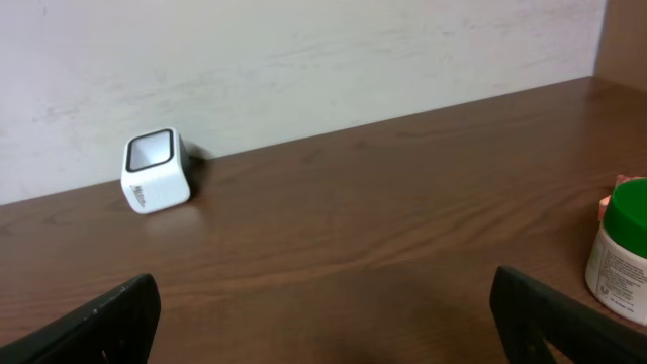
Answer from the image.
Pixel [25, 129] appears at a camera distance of 572 mm.
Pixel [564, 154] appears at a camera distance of 416 mm.
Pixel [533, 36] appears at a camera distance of 566 mm.
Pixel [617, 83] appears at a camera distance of 557 mm.
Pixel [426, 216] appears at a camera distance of 369 mm.
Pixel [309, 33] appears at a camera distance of 534 mm.
